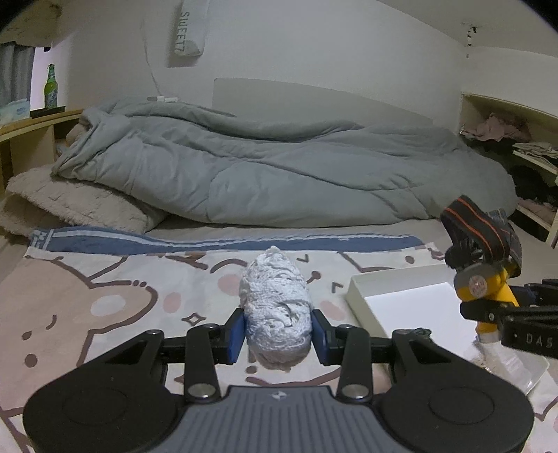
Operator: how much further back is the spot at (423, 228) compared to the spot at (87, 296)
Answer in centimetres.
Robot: about 39.9 cm
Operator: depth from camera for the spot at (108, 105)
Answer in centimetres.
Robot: about 60.9 cm
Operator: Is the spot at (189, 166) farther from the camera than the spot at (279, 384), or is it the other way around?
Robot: the spot at (189, 166)
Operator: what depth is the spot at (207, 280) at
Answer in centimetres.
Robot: about 43.7 cm
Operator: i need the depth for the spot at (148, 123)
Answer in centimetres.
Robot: about 63.4 cm
